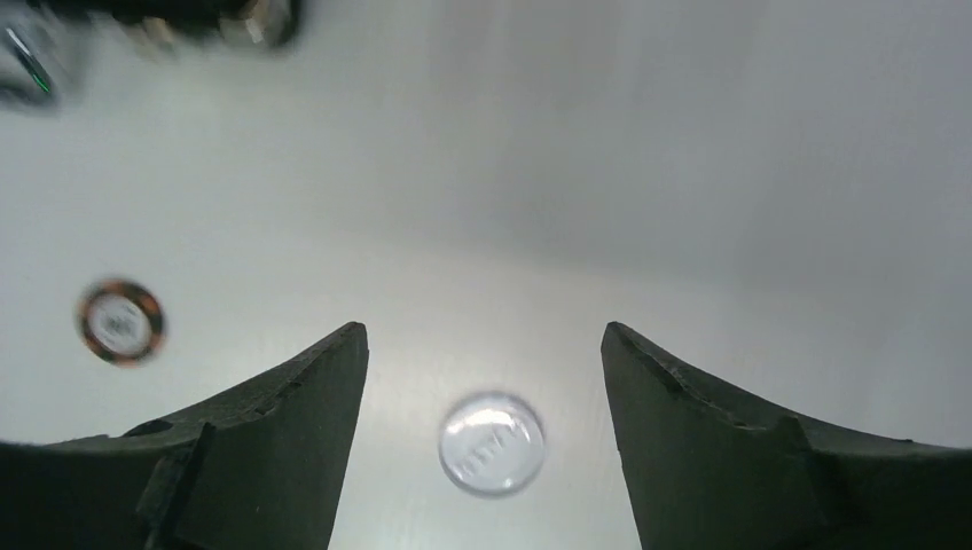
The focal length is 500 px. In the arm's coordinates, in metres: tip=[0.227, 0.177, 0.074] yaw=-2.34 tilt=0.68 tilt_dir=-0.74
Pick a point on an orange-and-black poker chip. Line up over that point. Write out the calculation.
Orange-and-black poker chip: pixel (119, 312)
Going straight down, the gripper lands at: (489, 278)
Error right in the image ≈ -0.174 m
Error up in the image ≈ -0.016 m
Image right, in the arm's axes = (cos(yaw), sin(yaw)) = (cos(-2.34), sin(-2.34)) = (-0.696, -0.718)
Image up, in the arm's axes = (-sin(yaw), cos(yaw)) = (0.718, -0.696)
Move = error right × image right + error up × image up = -0.174 × (-0.696, -0.718) + (-0.016) × (0.718, -0.696) = (0.110, 0.136) m
New position = tip + move = (0.227, 0.177) + (0.110, 0.136) = (0.337, 0.313) m
Distance to move = √(0.110² + 0.136²) = 0.175 m
Lined up to begin with (within 0.02 m)? 0.175 ≥ 0.02, so no
